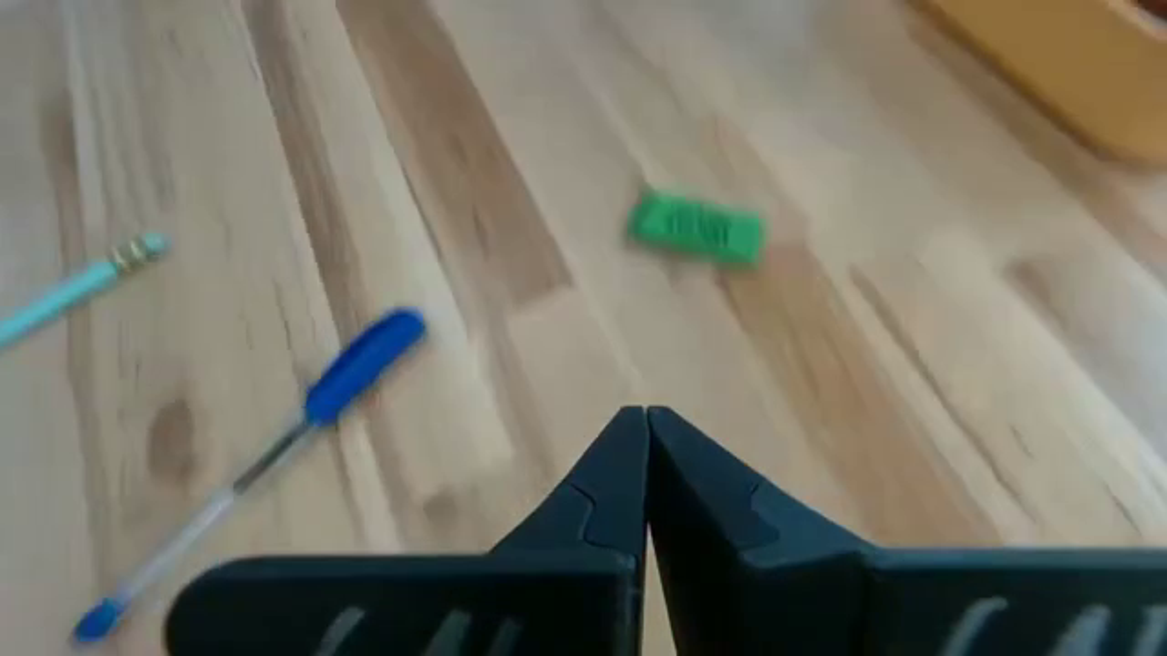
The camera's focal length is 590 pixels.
**Question:** Length of the green eraser (longest side) (cm)?
**Answer:** approximately 4.9 cm

